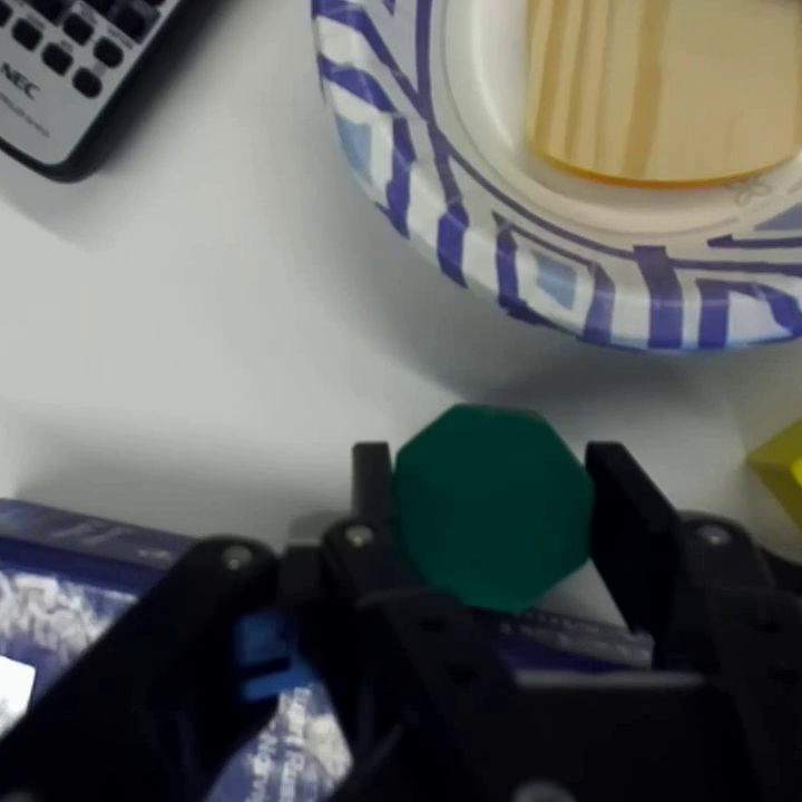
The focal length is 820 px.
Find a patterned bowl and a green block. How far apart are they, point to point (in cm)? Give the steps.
Patterned bowl: pixel (743, 263), depth ~ 16.7 cm
Green block: pixel (490, 475), depth ~ 16.1 cm
Difference across the image ~ 6.8 cm
Depth difference = 16.7 - 16.1 = 0.6 cm
Straight-line distance = sqrt(difference across the image**2 + depth difference**2) = sqrt(6.8**2 + 0.6**2) = 6.8 cm
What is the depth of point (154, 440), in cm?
21.8
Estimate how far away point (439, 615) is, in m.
0.10
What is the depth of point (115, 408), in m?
0.22
